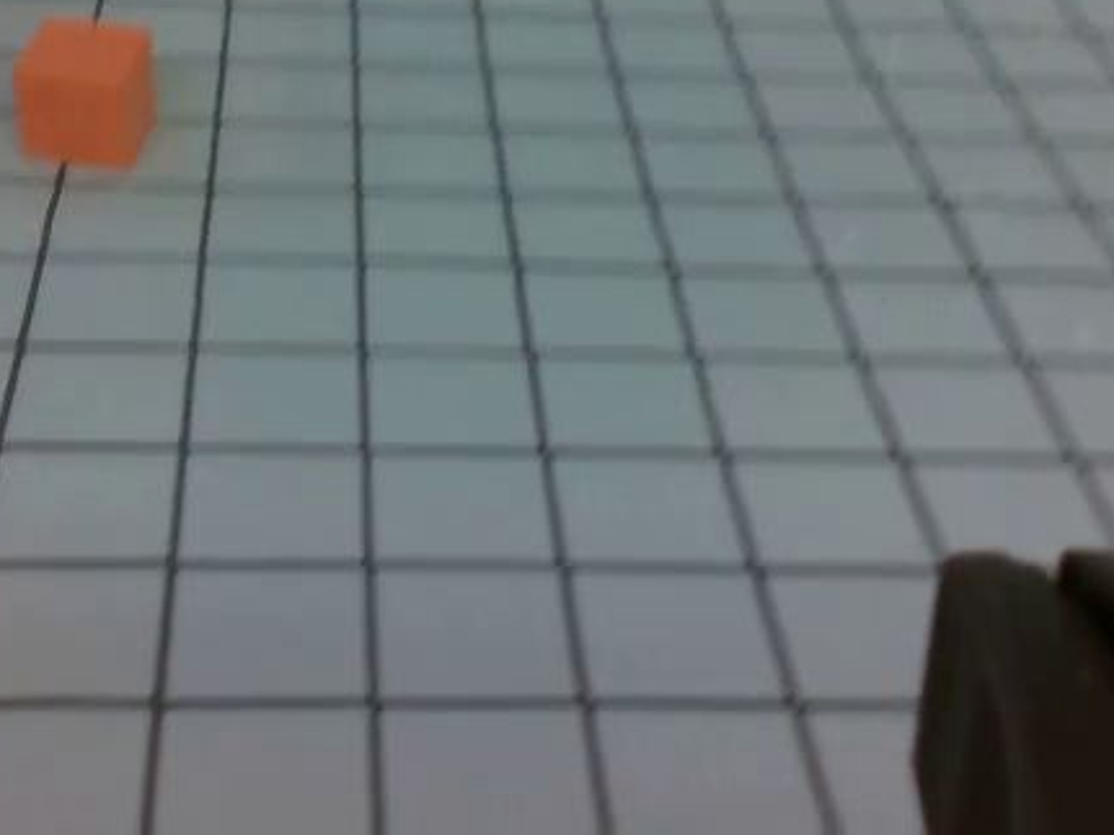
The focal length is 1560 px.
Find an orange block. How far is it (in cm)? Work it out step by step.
Pixel: (84, 84)
Opposite edges: (15, 82), (153, 100)
Span in pixels = √((153 − 15)² + (100 − 82)²) = 139 px
Real span ≈ 4.5 cm
Depth = focal length × real span / span in pixels = 1560 × 4.5 / 139 = 50.5 cm
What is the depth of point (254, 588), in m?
0.372
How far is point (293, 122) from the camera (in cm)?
52.6
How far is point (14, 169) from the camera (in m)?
0.497
